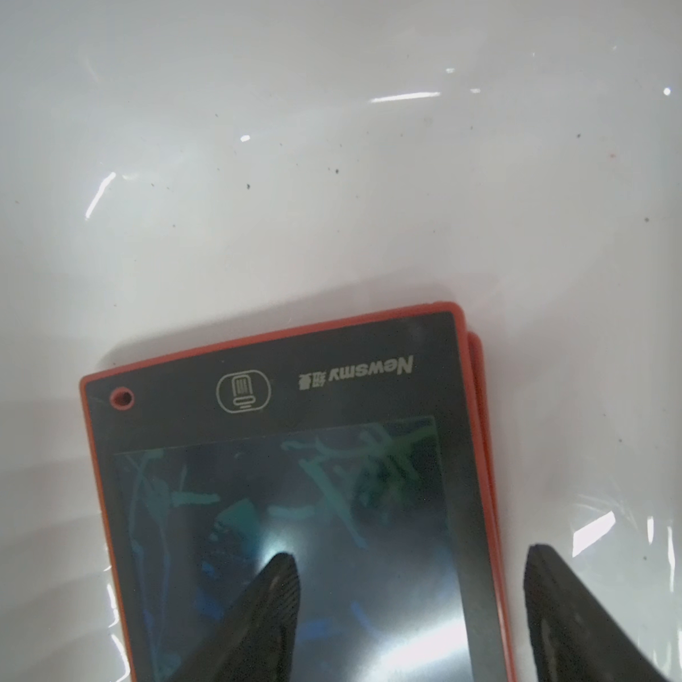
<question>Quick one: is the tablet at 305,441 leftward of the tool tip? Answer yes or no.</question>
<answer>Yes</answer>
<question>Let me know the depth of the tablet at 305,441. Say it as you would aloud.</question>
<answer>Eleven centimetres</answer>
